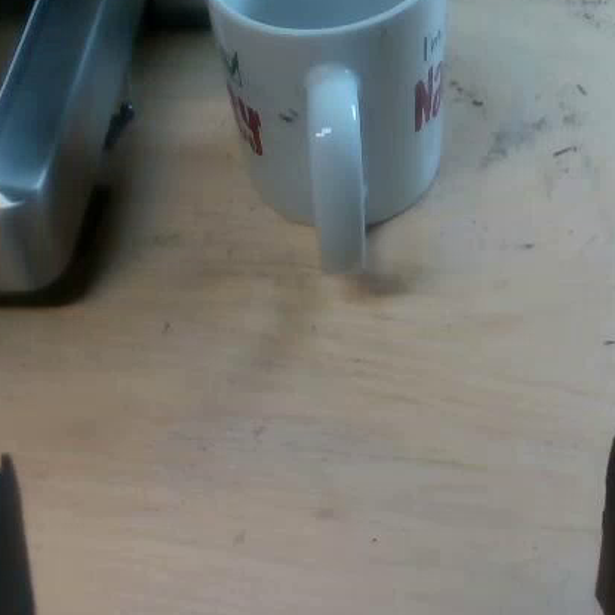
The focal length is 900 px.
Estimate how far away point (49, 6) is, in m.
0.361
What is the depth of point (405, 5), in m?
0.283
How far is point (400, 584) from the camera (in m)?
0.278
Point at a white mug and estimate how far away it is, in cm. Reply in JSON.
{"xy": [328, 85], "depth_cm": 28.3}
